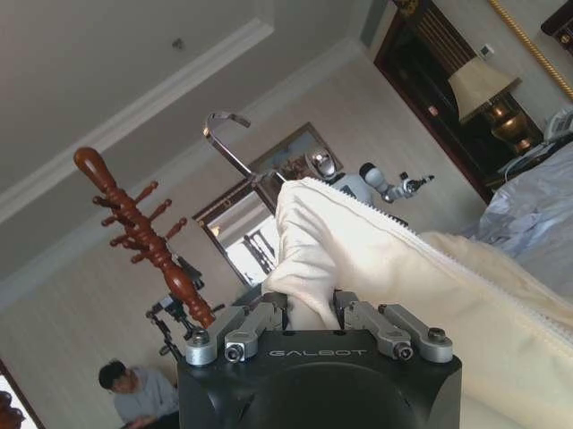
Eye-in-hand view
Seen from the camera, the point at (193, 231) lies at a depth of 3.57 metres.
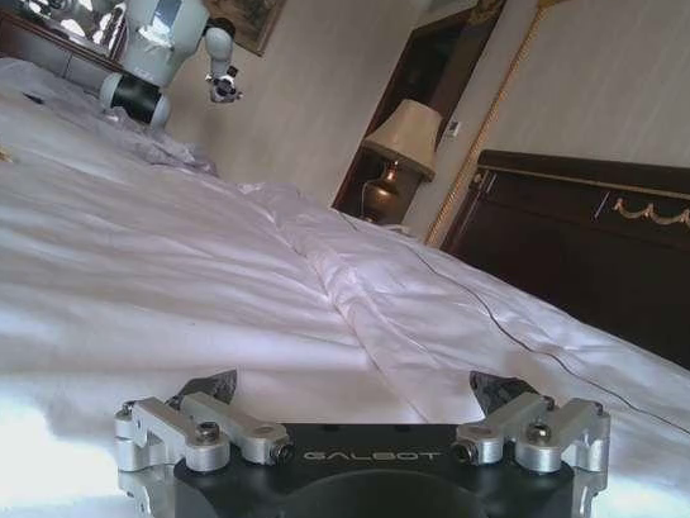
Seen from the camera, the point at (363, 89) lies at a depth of 3.81 metres.
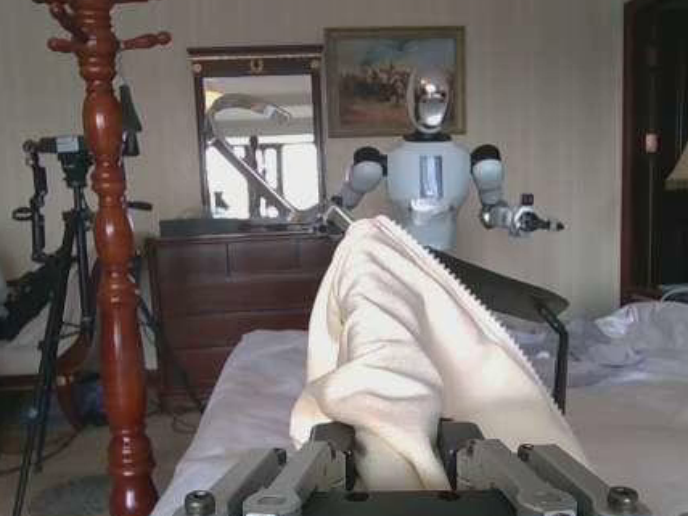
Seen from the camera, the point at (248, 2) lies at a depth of 3.60 metres.
